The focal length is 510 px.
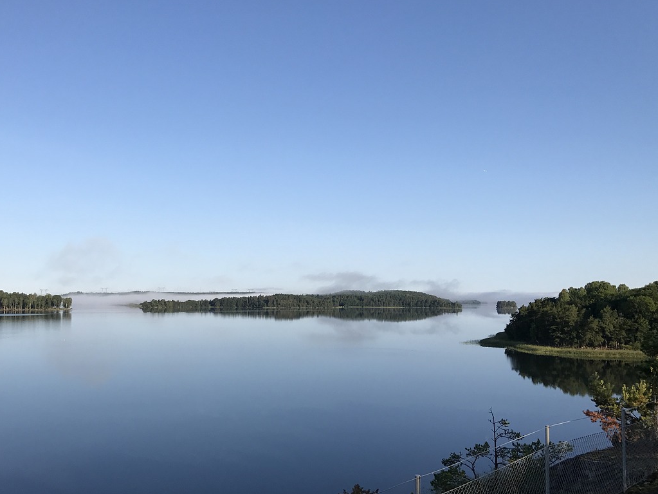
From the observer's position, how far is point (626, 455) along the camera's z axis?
9719mm

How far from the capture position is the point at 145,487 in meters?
18.5

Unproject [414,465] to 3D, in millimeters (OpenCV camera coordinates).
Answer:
(3573, 9198, 21090)

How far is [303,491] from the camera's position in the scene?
1841 centimetres

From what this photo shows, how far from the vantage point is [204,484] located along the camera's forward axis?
19.1 m

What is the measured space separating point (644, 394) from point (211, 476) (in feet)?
51.3

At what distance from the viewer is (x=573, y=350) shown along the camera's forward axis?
2849 inches

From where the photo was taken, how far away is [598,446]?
11248mm

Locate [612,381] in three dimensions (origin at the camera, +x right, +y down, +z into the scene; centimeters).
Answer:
(2632, 1260, 4783)

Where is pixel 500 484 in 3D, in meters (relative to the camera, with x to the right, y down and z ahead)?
(3.85, 5.37, 11.38)

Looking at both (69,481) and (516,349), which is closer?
(69,481)

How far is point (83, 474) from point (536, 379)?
1706 inches

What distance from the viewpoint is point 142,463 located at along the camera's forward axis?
21472 mm

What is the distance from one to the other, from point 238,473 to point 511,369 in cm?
4379

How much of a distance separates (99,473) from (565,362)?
5902 centimetres

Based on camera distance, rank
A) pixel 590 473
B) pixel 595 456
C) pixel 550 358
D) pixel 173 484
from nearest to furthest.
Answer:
pixel 590 473 → pixel 595 456 → pixel 173 484 → pixel 550 358

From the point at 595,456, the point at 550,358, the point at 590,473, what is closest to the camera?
the point at 590,473

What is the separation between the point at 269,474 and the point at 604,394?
12.9 m

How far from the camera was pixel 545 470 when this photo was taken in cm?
706

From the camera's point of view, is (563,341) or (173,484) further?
(563,341)

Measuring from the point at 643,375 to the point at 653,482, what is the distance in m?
9.16

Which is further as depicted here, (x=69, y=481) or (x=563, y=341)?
(x=563, y=341)

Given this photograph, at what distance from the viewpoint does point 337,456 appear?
22536 mm
